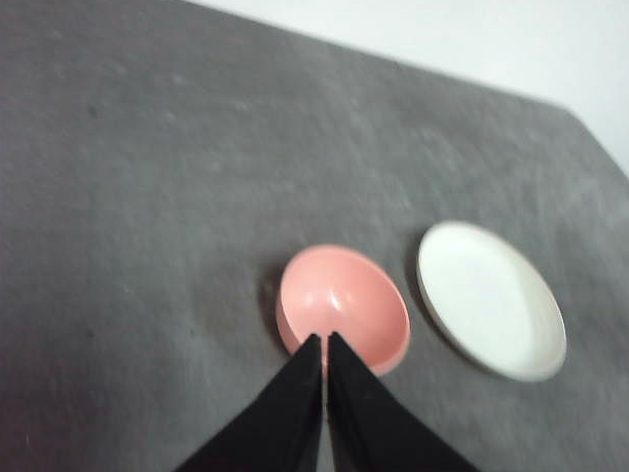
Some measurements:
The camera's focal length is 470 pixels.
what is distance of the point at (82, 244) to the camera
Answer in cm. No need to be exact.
38 cm
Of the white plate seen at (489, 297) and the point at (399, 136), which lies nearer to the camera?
The white plate seen at (489, 297)
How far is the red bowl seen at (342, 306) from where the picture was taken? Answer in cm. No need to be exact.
45 cm
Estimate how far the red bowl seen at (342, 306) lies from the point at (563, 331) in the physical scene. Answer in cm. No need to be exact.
28 cm
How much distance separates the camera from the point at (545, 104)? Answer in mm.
1063 mm
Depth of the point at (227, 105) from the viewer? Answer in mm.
569 mm
